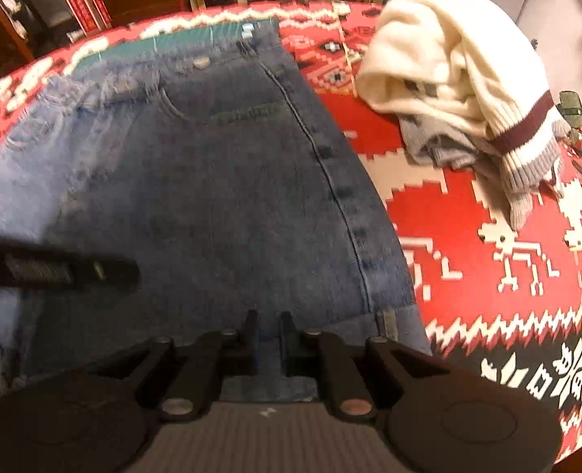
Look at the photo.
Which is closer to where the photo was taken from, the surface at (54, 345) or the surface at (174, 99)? surface at (54, 345)
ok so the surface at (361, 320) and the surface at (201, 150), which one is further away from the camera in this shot surface at (201, 150)
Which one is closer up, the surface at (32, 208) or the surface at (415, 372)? surface at (415, 372)
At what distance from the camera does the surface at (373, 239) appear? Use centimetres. 19.3
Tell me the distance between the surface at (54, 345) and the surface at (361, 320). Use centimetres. 22.0
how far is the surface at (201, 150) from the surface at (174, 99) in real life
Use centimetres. 7.4
